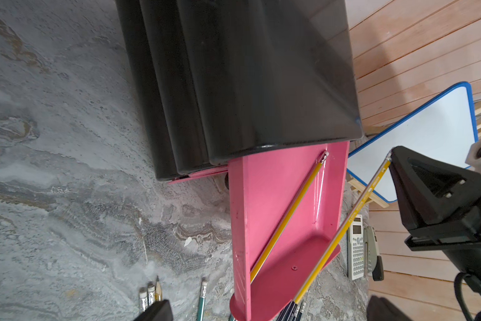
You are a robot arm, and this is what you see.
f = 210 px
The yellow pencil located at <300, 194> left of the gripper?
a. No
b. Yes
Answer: a
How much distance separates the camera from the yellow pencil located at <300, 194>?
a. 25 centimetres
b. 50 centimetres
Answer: a
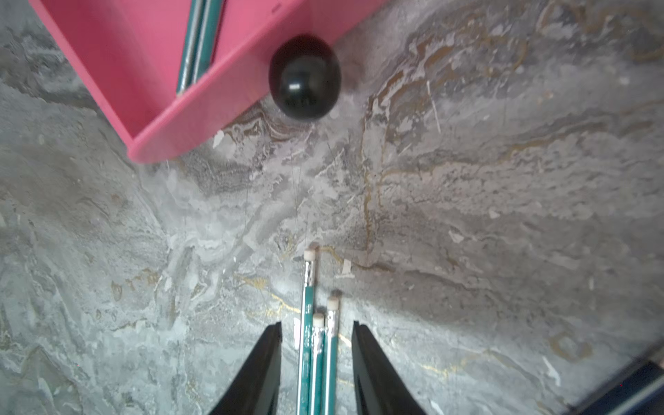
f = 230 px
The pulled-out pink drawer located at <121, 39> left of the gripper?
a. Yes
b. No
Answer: a
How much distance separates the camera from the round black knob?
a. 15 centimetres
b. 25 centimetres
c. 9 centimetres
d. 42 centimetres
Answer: c
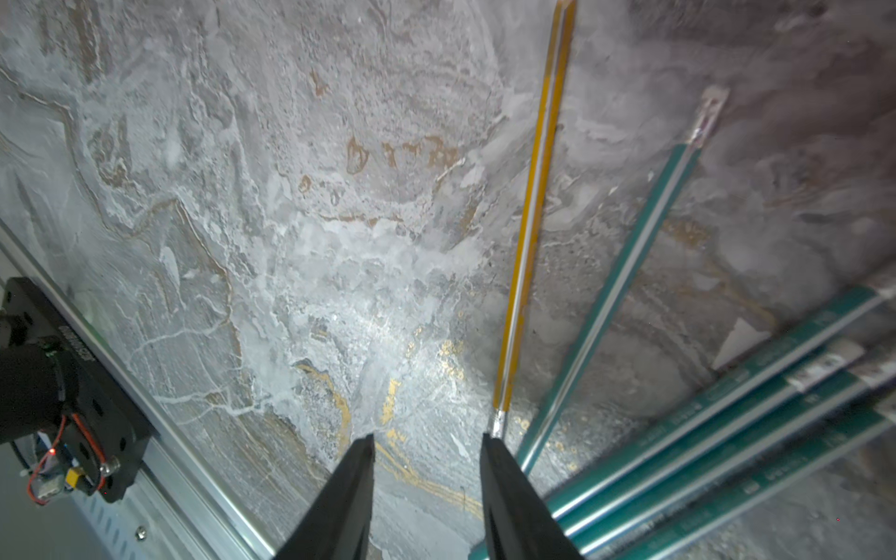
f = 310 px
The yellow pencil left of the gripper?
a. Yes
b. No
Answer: b
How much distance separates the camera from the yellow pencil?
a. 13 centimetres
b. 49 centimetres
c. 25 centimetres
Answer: a
